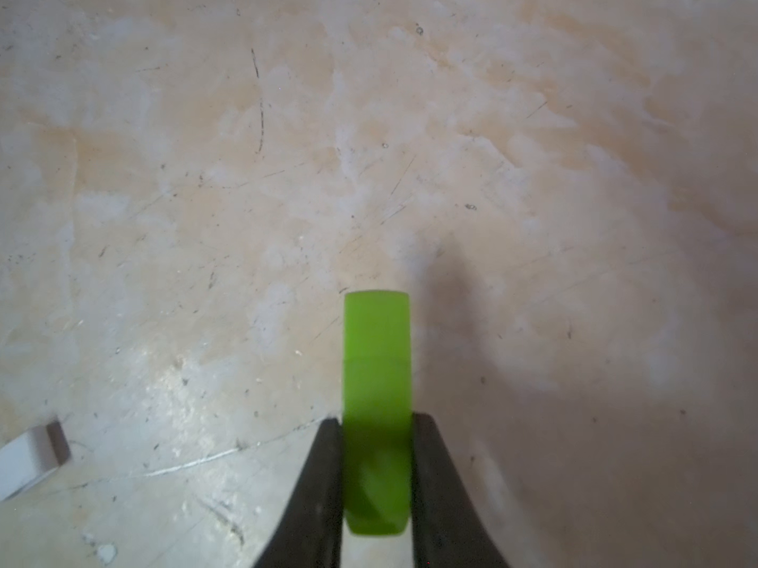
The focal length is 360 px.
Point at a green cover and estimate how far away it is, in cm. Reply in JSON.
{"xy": [378, 343], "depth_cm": 9.1}
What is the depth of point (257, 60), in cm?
16.0
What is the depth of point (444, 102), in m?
0.146
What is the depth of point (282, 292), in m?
0.137
